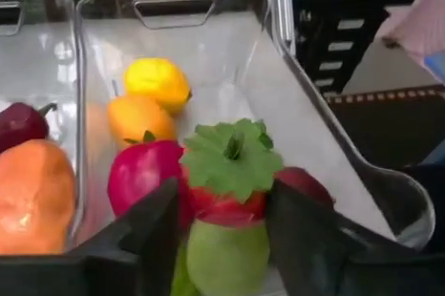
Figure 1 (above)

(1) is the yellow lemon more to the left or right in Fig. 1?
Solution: left
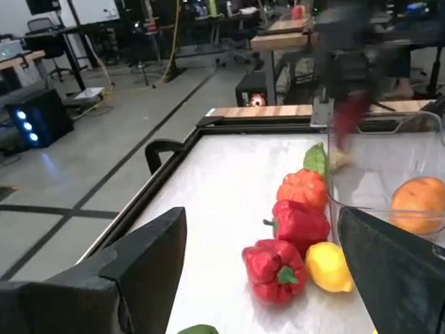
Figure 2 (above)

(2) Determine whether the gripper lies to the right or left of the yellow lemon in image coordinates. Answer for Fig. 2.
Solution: left
